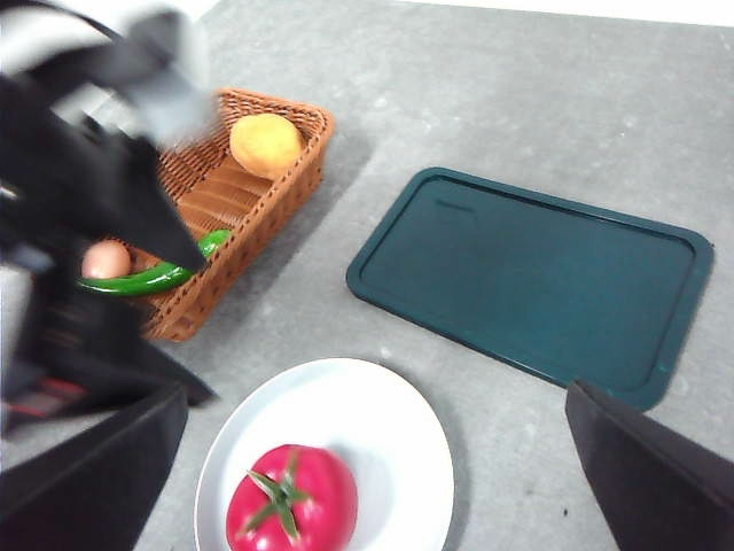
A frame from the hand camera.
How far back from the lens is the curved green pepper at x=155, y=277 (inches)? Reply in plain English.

Along the camera's viewing axis, the curved green pepper at x=155, y=277 is 18.9 in out.

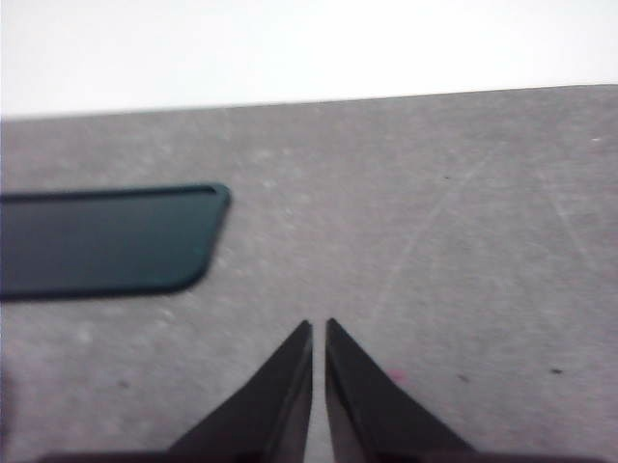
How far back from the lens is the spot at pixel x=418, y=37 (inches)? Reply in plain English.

Along the camera's viewing axis, the spot at pixel x=418, y=37 is 25.4 in out.

